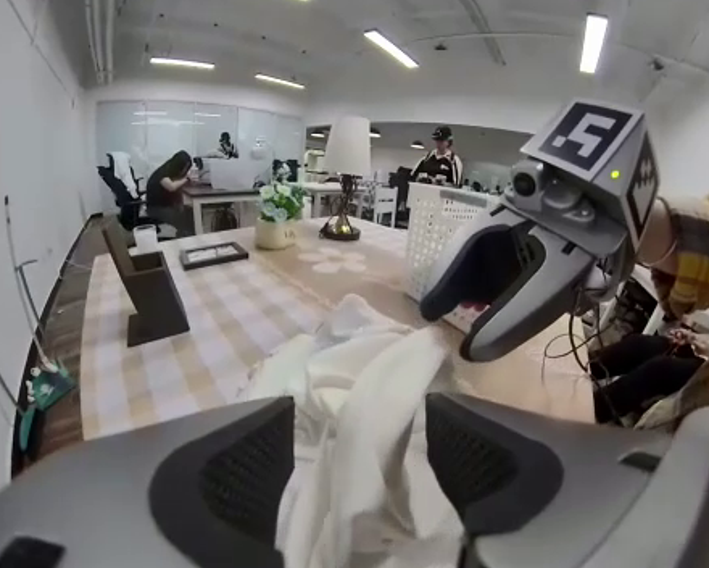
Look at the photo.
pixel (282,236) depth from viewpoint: 0.63 meters
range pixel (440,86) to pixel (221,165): 4.41 meters
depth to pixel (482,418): 0.06 meters
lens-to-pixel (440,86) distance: 3.72 meters
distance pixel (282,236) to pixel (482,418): 0.63 meters
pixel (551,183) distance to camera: 0.13 meters
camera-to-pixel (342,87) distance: 4.77 meters
